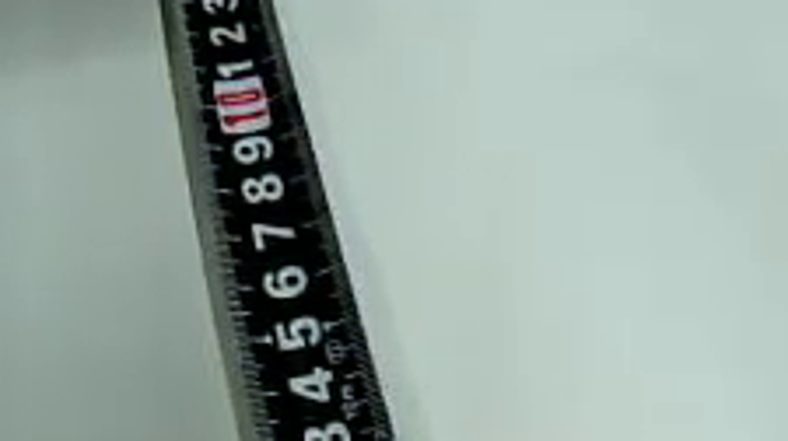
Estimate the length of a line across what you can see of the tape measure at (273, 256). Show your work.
Real size ≈ 2.4 cm
Edge pixels: (208, 274), (337, 239)
Size in pixels = √((337 - 208)² + (274 - 239)²) = 134 px
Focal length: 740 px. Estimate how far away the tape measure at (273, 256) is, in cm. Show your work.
Depth = focal length · real size / size in pixels = 740 · 2.4 / 134 = 13.3 cm
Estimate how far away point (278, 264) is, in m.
0.129
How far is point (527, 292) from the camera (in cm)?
14.7
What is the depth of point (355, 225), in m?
0.154
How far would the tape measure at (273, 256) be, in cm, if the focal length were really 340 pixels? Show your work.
Depth = focal length · real size / size in pixels = 340 · 2.4 / 134 = 6.1 cm
